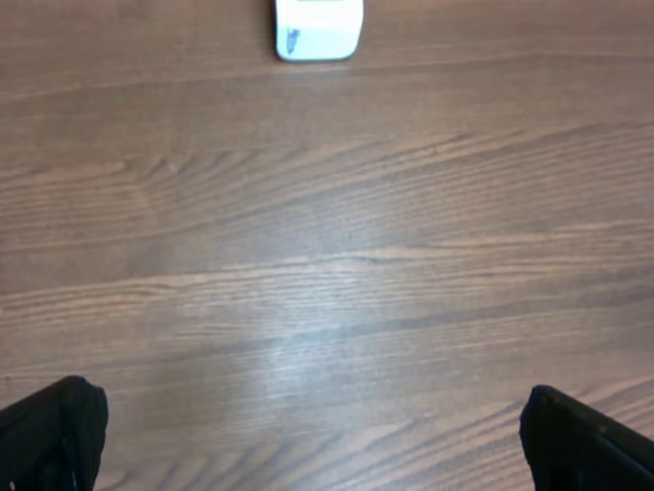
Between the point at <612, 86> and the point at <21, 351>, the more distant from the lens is the point at <612, 86>.
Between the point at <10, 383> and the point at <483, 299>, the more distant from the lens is the point at <483, 299>.
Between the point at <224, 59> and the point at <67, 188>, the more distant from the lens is the point at <224, 59>.
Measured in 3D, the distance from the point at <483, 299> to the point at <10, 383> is 44.2 centimeters.
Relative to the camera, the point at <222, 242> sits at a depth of 42.7 centimeters.
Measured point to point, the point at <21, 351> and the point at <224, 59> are 35.2 centimeters apart.
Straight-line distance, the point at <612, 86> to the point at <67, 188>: 63.4 centimeters.
